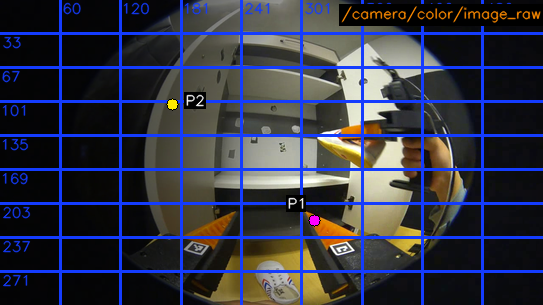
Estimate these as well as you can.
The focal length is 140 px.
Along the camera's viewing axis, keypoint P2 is 10.3 cm out.
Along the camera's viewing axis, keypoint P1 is 12.0 cm out.
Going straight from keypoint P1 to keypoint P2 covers 20.1 cm.
